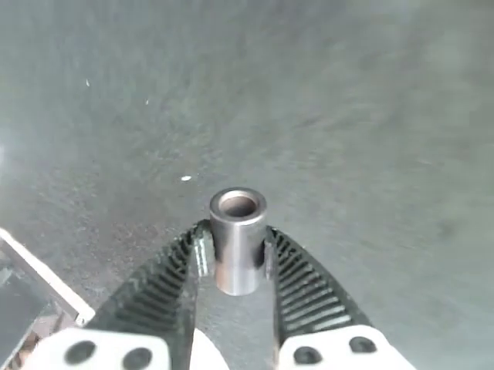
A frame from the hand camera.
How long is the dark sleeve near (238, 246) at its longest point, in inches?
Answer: 1.6 inches
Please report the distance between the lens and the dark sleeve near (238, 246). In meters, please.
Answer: 0.118 meters
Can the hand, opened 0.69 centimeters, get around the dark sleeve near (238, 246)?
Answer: no
